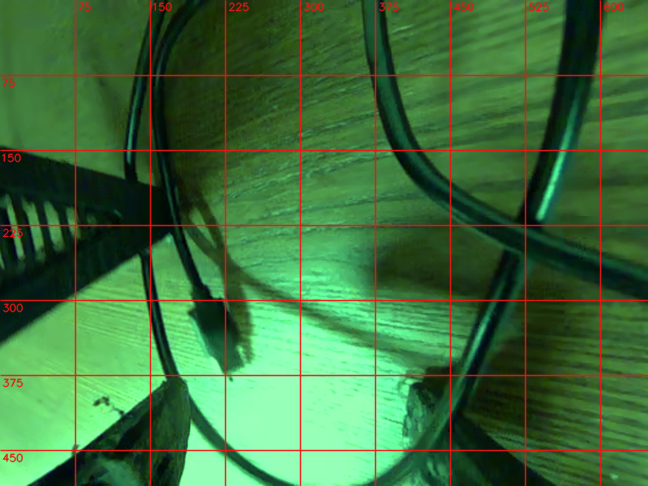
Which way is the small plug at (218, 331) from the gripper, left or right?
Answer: left
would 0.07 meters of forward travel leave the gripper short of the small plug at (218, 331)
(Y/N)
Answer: N
